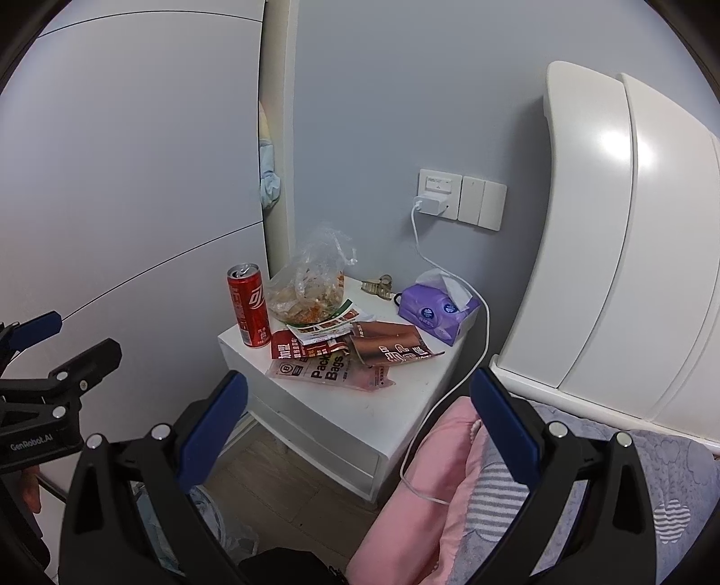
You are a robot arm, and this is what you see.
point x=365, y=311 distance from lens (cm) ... 59
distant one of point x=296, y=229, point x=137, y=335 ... point x=296, y=229
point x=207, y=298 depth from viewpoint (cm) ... 60
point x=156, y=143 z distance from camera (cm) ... 36
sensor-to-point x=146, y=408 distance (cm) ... 49
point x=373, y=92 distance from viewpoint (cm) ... 45
